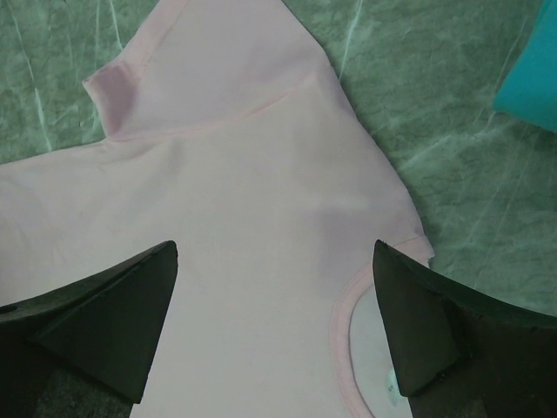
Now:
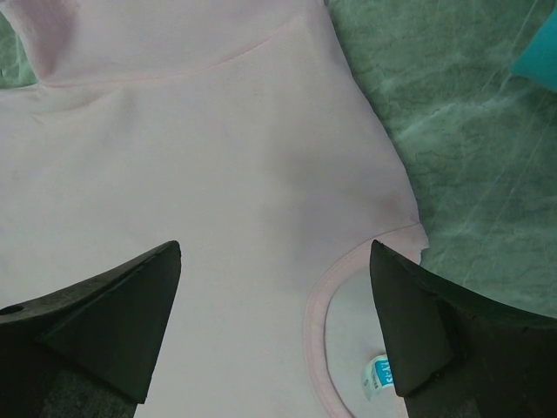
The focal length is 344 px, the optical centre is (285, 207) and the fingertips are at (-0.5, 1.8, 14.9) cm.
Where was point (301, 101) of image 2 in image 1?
[319, 139]
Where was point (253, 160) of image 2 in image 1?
[279, 190]
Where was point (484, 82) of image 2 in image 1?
[474, 117]
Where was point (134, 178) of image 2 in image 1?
[180, 211]
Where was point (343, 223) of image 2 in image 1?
[358, 239]
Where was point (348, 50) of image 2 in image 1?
[360, 96]
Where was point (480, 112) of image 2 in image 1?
[473, 142]
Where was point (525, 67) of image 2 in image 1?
[501, 104]
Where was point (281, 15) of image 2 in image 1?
[301, 73]
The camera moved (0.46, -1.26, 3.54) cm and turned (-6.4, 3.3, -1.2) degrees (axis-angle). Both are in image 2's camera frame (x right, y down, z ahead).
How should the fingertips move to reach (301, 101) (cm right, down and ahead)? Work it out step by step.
Same point in image 1: (319, 139)
Lens distortion: small
Corrected for the turn = (319, 139) rotated by (6.4, -3.3, 1.2) degrees = (302, 99)
Parallax in y = 99 − 101 = -2 px, too small to triangulate
Depth by eye ≈ 19.4 cm
Right of the camera = (x − centre x) × depth ÷ focal length = (301 − 285) × 19.4 ÷ 344 = 0.9 cm
Down from the camera = (y − centre y) × depth ÷ focal length = (101 − 207) × 19.4 ÷ 344 = -6.0 cm
From the fingertips = (right, down, depth) − fingertips = (0.9, -6.0, 19.4) − (-0.5, 1.8, 14.9) = (1.4, -7.8, 4.5) cm
Is that point where the fingertips would close? no
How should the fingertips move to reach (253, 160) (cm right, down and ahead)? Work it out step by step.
Same point in image 1: (279, 190)
Lens distortion: small
Corrected for the turn = (279, 190) rotated by (6.4, -3.3, 1.2) degrees = (260, 151)
Parallax in y = 151 − 160 = -9 px, too small to triangulate
Depth by eye ≈ 21.0 cm
Right of the camera = (x − centre x) × depth ÷ focal length = (253 − 285) × 21.0 ÷ 344 = -2.0 cm
Down from the camera = (y − centre y) × depth ÷ focal length = (160 − 207) × 21.0 ÷ 344 = -2.9 cm
From the fingertips = (right, down, depth) − fingertips = (-2.0, -2.9, 21.0) − (-0.5, 1.8, 14.9) = (-1.5, -4.7, 6.1) cm
Is that point where the fingertips would close? no
